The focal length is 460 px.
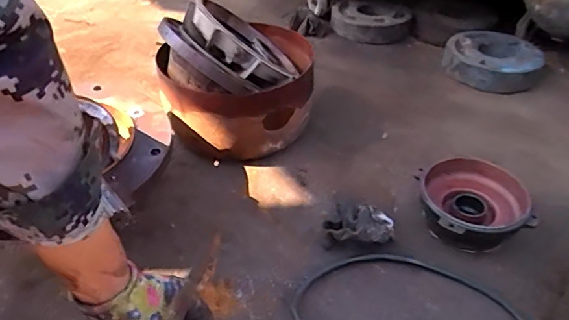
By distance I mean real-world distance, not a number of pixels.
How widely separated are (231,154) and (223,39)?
22.6 cm

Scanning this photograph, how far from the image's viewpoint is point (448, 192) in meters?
0.82

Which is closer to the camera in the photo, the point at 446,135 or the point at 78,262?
the point at 78,262

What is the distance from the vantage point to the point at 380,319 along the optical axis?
66.9 centimetres

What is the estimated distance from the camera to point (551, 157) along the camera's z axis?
0.95 m

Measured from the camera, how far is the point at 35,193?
0.34 m

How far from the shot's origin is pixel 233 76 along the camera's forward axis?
0.84m

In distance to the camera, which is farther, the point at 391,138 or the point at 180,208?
the point at 391,138

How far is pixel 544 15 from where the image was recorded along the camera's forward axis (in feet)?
3.66

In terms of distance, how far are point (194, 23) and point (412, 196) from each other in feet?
1.70

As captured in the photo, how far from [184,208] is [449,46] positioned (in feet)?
2.75

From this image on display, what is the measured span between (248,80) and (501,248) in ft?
1.72

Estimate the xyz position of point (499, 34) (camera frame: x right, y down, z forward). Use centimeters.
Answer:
(57.4, -33.7, 124.6)

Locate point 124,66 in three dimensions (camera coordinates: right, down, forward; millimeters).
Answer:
(-445, -261, 1297)

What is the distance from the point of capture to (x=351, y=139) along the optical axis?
1.01 meters

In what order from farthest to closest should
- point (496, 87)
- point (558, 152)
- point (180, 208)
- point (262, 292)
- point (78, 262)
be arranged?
1. point (496, 87)
2. point (558, 152)
3. point (180, 208)
4. point (262, 292)
5. point (78, 262)

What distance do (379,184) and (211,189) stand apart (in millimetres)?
327

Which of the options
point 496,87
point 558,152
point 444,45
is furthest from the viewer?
point 444,45

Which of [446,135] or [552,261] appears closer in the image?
[552,261]

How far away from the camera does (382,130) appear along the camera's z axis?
1.01m

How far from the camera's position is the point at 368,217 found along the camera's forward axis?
0.77 m

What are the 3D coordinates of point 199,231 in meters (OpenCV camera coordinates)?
(-0.149, 0.125, 0.814)

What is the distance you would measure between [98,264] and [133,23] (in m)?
1.23
